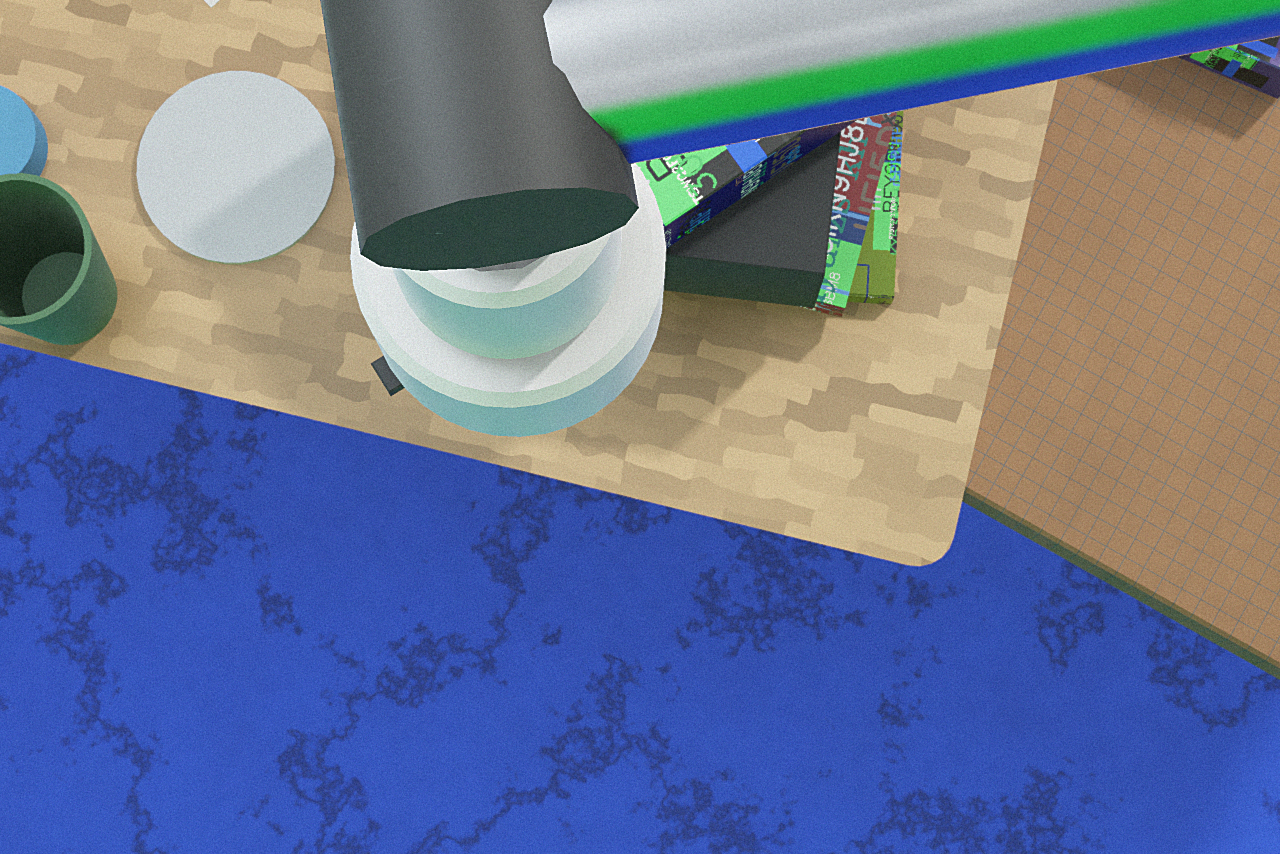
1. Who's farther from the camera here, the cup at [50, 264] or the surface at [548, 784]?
the surface at [548, 784]
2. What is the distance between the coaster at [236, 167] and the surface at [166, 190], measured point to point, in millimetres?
About 34mm.
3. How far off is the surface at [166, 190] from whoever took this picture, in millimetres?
Somewhere near 1090mm.
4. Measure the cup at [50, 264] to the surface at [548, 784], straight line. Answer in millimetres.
Somewhere around 796mm.
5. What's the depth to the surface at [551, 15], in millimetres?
Approximately 450mm.
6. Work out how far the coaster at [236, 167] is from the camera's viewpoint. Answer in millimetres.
Roughly 1092mm from the viewpoint.
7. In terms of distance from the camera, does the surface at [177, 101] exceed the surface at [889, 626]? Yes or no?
no
